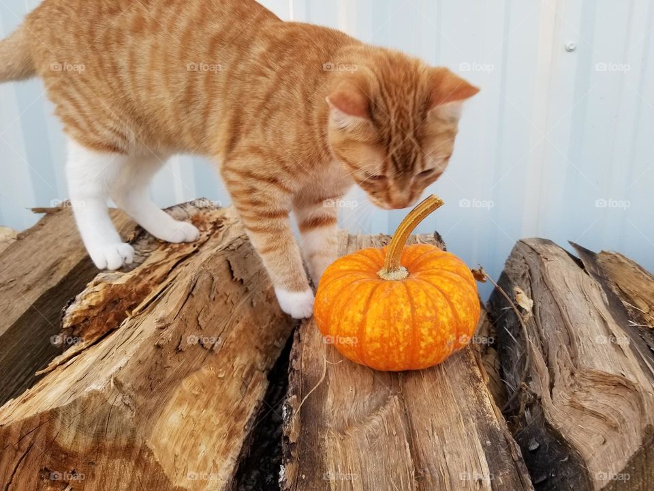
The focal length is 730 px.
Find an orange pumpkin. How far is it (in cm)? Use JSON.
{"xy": [399, 302], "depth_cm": 43.4}
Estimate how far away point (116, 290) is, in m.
0.511
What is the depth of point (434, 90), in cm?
43.6
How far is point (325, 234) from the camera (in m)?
0.568
